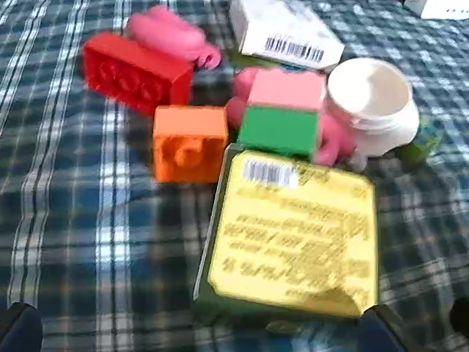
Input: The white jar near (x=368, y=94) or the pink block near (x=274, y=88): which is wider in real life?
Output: the white jar
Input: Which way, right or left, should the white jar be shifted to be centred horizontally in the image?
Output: left
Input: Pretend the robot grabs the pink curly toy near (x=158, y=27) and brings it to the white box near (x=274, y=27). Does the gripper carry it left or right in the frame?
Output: right
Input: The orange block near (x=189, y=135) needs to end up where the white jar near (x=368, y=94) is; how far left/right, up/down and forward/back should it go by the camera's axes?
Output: right 9.9 cm, then up 3.2 cm, then forward 3.5 cm
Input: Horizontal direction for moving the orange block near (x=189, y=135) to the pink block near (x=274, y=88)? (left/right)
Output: right
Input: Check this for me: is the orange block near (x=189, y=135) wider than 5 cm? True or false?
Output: false
